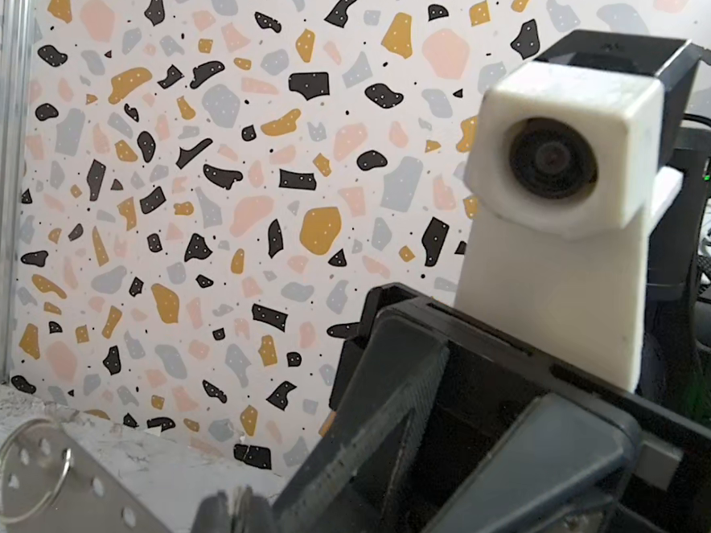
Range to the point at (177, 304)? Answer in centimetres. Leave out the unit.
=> 77.3
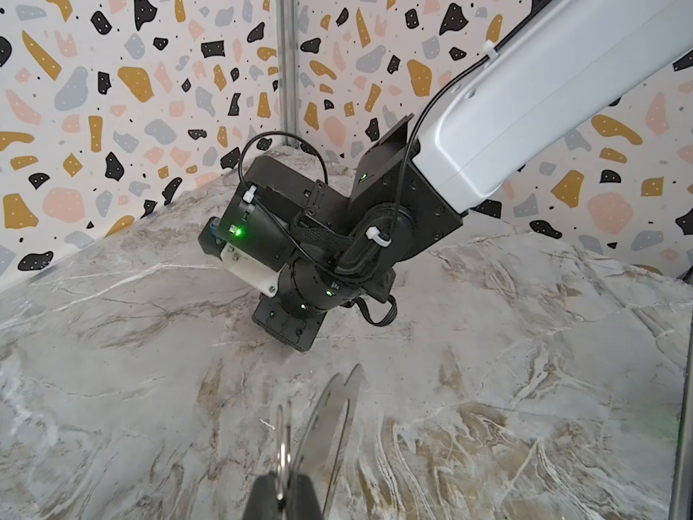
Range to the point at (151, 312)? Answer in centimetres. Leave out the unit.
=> 48.3
